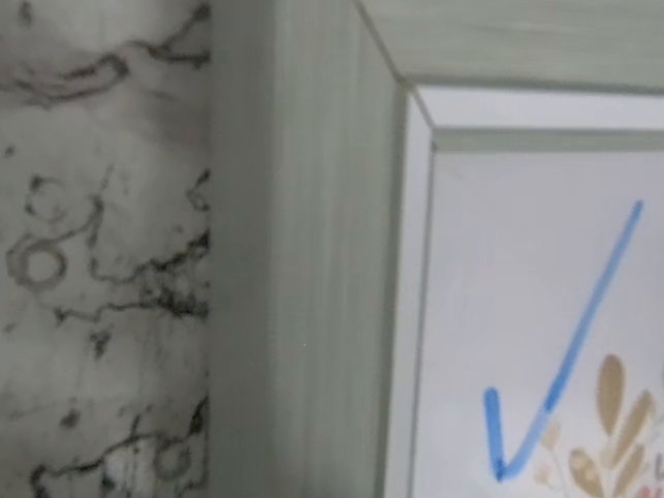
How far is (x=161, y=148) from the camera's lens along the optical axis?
0.08 metres

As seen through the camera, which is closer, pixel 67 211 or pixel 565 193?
pixel 67 211

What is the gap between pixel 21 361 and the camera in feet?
0.26

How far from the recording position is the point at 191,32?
0.08 meters

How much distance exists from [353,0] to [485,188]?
0.03 metres

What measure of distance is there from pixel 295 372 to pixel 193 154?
0.090ft

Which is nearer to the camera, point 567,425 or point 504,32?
point 504,32

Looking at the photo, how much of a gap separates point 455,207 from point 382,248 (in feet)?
0.06

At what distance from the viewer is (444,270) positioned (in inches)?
3.57

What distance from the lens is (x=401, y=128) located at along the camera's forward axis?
0.244ft

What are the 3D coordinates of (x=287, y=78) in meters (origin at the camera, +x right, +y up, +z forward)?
(-0.005, 0.016, 0.069)

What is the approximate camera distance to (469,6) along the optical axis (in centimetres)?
7.5

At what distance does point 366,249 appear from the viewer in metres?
0.08

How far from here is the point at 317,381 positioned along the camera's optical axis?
0.07m

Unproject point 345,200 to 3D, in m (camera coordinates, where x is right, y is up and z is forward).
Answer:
(0.001, 0.005, 0.074)

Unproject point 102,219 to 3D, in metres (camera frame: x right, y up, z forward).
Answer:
(-0.027, 0.003, 0.079)

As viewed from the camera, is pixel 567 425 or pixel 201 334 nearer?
pixel 201 334

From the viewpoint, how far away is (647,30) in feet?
0.28

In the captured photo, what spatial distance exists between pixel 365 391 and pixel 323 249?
1.6 cm

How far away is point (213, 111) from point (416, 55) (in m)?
0.02
